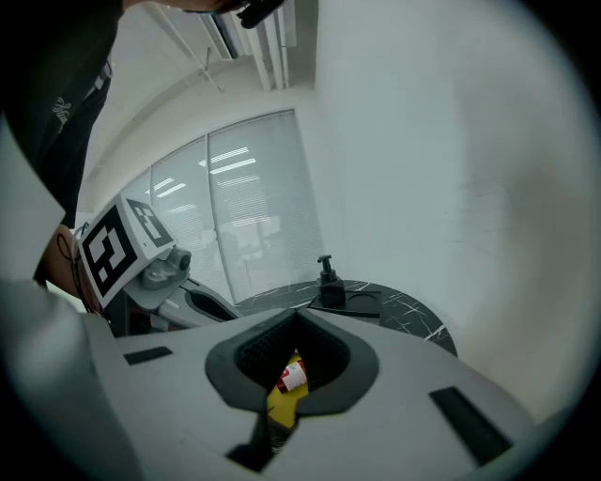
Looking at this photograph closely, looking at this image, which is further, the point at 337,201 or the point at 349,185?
the point at 337,201

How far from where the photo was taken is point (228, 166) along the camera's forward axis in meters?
1.367

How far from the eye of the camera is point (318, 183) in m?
1.307

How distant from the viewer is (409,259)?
1.671ft

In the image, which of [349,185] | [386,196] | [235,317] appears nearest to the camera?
[235,317]

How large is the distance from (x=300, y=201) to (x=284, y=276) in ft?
2.509

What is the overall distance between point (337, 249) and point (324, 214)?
0.356 m

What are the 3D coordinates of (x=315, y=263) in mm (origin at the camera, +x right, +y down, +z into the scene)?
(144, 247, 1369)

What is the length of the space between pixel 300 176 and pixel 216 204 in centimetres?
95.6

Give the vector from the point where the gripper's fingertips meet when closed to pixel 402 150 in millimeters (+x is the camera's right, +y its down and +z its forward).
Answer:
(391, -384, 308)

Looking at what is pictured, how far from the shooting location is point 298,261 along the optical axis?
4.521 feet

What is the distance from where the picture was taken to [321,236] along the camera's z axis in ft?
4.389

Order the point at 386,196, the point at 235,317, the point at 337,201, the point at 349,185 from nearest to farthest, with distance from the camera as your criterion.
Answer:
the point at 235,317, the point at 386,196, the point at 349,185, the point at 337,201

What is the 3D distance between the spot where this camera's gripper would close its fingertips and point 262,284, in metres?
1.415

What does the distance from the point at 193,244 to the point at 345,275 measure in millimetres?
1723

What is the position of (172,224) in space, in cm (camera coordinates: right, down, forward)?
(-164.0, -18.3, 144.4)

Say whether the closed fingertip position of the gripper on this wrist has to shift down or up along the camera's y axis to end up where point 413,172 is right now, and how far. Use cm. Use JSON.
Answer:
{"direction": "up", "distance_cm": 28.7}

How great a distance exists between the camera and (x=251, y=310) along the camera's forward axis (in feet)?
1.806

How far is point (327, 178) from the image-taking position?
1298mm

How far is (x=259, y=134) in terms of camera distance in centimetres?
132.7

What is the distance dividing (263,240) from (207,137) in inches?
58.43

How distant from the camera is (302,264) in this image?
1.376 meters

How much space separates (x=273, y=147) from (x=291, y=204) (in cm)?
65.1

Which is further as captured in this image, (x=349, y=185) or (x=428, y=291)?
(x=349, y=185)

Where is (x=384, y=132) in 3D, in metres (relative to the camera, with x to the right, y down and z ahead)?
(0.364, -0.457, 0.475)

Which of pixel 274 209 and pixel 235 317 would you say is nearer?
pixel 235 317

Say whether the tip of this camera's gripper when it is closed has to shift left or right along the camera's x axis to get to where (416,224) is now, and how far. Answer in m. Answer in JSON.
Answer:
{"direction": "right", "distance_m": 0.445}
